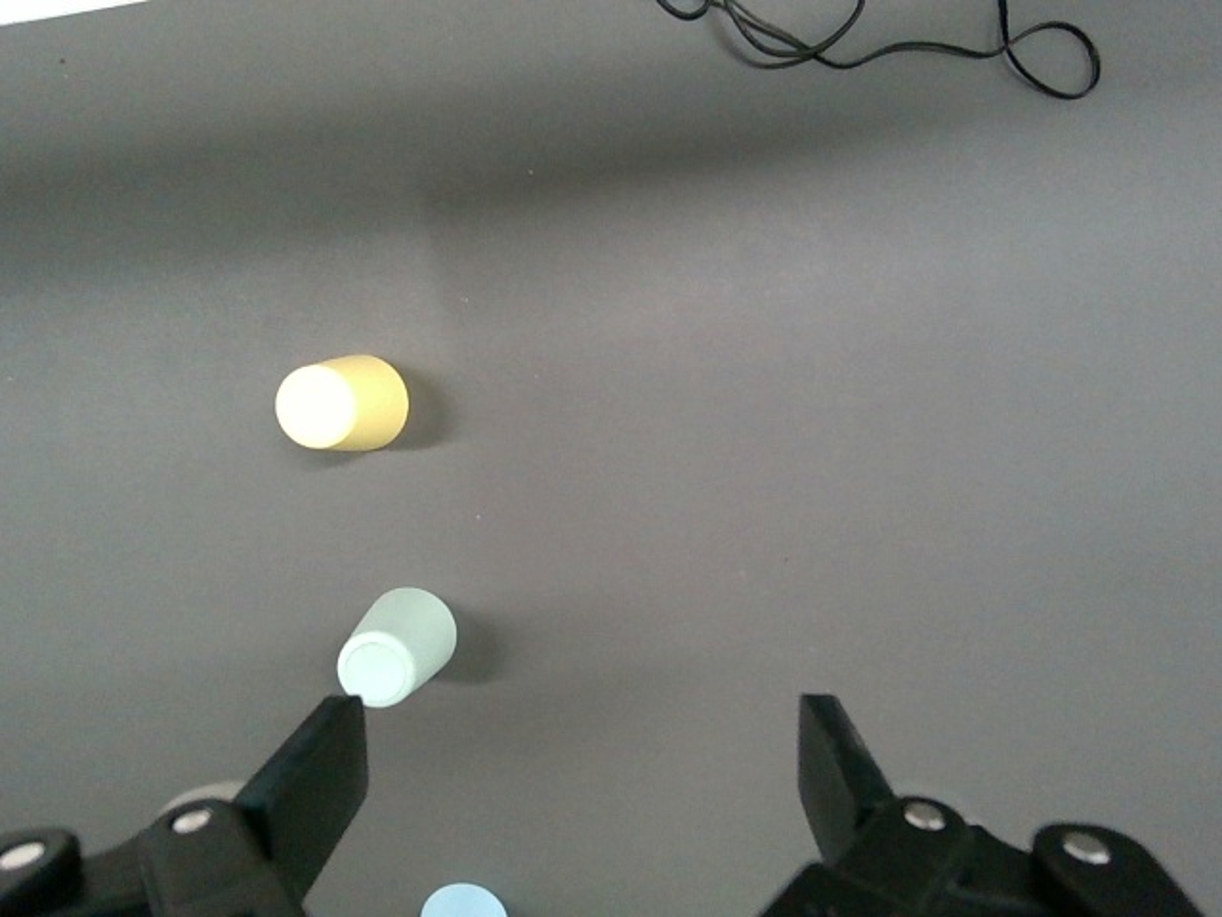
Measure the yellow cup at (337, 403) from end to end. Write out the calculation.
Physical span ~ 9.9 cm
Edge pixels: (275, 403), (407, 403)
Span in the image = 407 - 275 = 132 px
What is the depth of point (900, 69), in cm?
55.3
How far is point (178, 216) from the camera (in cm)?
57.2
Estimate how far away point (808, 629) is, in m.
0.602
